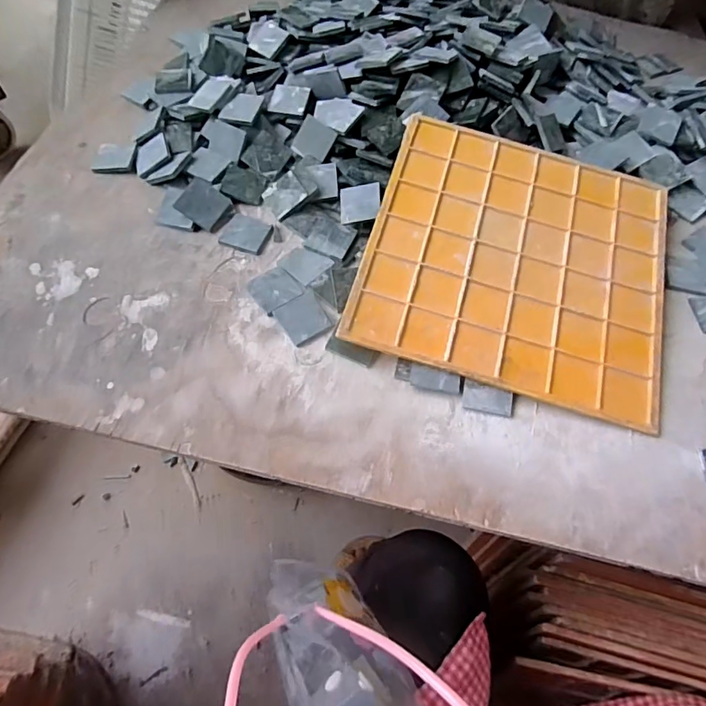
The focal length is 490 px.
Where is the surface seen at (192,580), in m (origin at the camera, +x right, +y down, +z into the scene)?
(-0.279, 0.394, 0.852)

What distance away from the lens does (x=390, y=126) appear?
23.82 inches

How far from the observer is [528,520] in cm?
43.5

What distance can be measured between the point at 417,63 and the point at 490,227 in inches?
9.77

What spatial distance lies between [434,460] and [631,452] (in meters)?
0.19

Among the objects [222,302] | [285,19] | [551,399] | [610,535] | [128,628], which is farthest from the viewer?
[128,628]

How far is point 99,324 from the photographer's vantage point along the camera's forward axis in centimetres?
51.2

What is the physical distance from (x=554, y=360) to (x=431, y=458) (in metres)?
0.16

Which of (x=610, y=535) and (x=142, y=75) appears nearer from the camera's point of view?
(x=610, y=535)

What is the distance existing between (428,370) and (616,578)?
331 mm

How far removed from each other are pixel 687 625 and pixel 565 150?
0.58m

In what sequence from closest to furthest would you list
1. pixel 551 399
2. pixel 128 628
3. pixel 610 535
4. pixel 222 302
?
pixel 610 535
pixel 551 399
pixel 222 302
pixel 128 628

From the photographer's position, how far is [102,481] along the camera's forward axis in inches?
36.02

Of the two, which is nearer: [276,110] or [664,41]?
[276,110]

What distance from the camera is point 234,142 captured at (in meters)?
0.61

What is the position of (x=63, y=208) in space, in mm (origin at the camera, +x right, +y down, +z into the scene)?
(-351, -175, 586)

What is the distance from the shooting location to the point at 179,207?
1.849 feet

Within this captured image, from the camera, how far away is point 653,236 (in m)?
0.55

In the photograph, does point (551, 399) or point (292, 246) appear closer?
point (551, 399)

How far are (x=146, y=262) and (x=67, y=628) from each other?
64.4cm

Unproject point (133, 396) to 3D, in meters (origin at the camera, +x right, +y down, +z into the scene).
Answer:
(-0.218, 0.043, 0.484)

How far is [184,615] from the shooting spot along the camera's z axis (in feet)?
2.71

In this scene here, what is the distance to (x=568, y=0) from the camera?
2.834 ft
